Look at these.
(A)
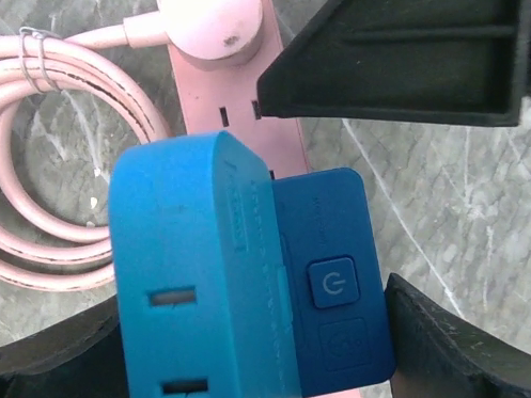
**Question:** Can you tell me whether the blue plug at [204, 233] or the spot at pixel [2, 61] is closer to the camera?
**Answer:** The blue plug at [204, 233]

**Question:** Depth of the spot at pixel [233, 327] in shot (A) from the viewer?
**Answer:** ~7.3cm

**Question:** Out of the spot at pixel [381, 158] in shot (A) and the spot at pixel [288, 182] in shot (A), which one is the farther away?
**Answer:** The spot at pixel [381, 158] in shot (A)

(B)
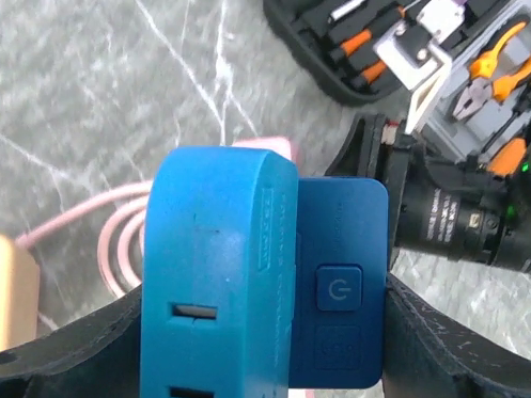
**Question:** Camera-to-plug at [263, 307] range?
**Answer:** ~8.6cm

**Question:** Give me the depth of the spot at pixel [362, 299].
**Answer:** ~12.0cm

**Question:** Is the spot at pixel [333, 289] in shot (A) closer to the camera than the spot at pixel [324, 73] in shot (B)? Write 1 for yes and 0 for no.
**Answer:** 1

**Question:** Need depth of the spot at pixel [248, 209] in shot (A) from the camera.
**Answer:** ~9.4cm

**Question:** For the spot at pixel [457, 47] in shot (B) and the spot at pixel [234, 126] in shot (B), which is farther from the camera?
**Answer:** The spot at pixel [457, 47] in shot (B)

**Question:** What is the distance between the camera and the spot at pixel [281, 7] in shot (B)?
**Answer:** ~41.0cm

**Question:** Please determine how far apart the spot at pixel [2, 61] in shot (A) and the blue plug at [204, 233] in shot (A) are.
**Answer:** ~14.5cm

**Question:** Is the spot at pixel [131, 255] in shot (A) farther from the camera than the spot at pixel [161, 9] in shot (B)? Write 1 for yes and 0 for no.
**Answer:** 0

